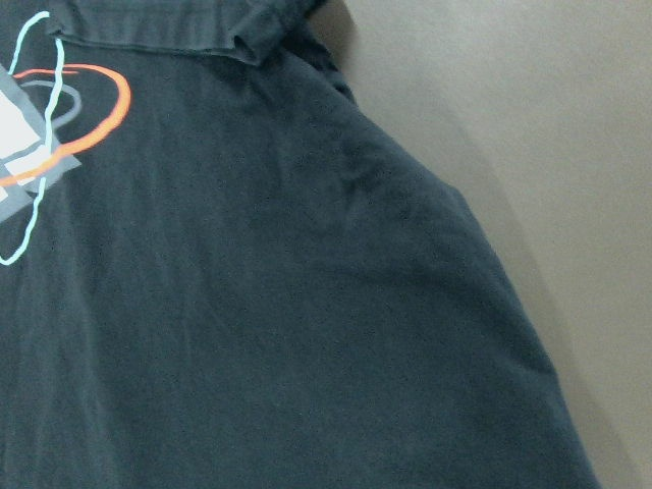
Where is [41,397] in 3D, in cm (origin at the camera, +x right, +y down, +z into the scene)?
(-17.9, 9.7, 29.4)

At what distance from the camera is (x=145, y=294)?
263mm

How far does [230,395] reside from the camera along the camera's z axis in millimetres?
250

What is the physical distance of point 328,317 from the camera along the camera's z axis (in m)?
0.222

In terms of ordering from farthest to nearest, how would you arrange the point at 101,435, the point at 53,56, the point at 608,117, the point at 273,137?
1. the point at 53,56
2. the point at 101,435
3. the point at 273,137
4. the point at 608,117

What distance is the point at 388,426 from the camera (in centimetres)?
21.7

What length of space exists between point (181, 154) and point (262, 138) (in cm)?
4.9

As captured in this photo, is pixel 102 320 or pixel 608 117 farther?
pixel 102 320

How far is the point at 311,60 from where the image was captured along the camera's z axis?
225 mm

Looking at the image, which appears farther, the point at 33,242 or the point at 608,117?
the point at 33,242

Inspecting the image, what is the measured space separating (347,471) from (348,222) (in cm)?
11.8

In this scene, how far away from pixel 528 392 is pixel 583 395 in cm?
2.2

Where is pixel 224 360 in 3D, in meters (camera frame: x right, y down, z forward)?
(-0.055, 0.062, 0.251)

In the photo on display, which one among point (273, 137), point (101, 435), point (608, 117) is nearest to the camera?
point (608, 117)

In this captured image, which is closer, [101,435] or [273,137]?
[273,137]

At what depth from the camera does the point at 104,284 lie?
27.5 centimetres

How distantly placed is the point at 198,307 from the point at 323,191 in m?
0.095

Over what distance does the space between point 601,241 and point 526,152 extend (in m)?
0.047

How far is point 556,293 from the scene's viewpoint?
195 millimetres

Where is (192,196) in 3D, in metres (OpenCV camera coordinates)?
(-0.072, -0.025, 0.253)

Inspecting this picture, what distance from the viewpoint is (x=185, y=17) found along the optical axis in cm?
24.5

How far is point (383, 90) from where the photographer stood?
0.220 m

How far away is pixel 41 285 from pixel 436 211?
25.1 centimetres
